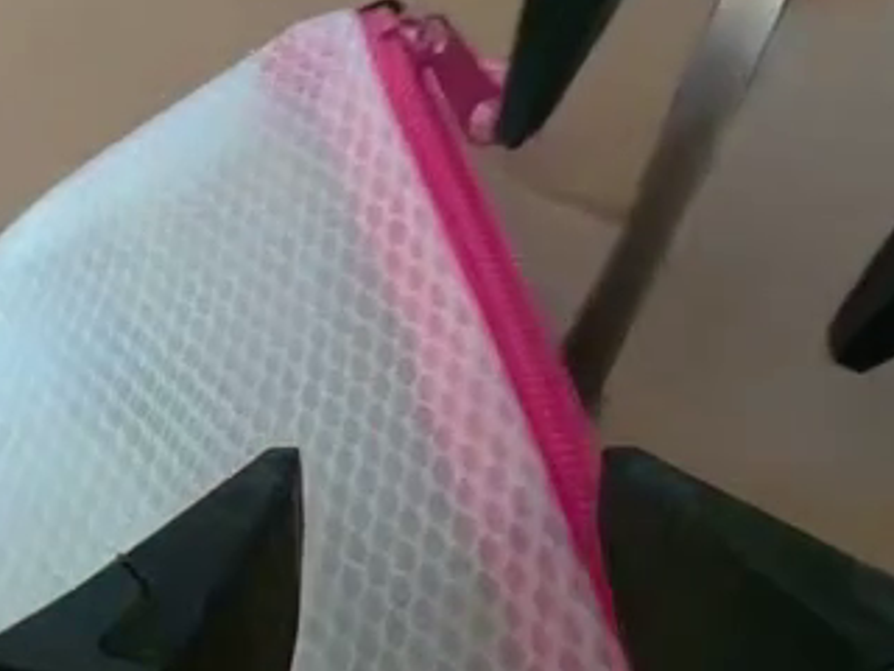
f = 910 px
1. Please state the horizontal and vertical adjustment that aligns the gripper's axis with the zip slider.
I'd say 1.0 centimetres to the right and 4.5 centimetres up.
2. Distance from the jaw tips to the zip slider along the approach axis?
7.7 centimetres or so.
